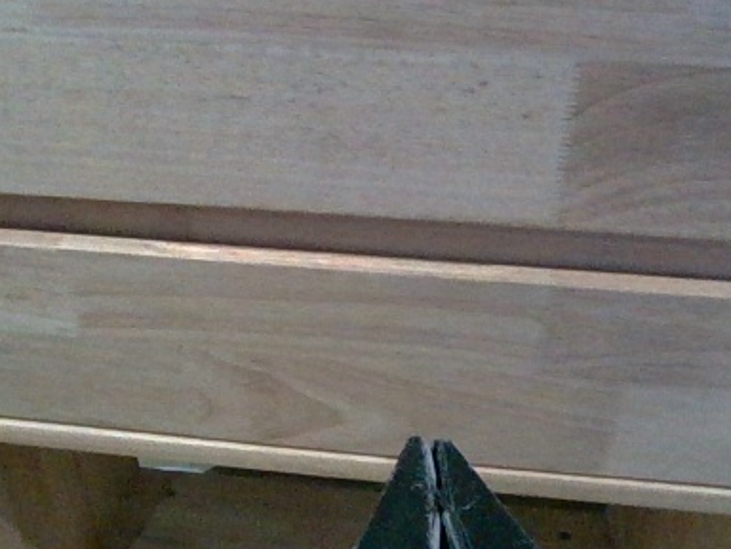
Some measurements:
Do you have the drawer fronts in sight? Write 1 for yes and 0 for no.
Answer:
1
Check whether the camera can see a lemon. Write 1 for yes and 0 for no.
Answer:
0
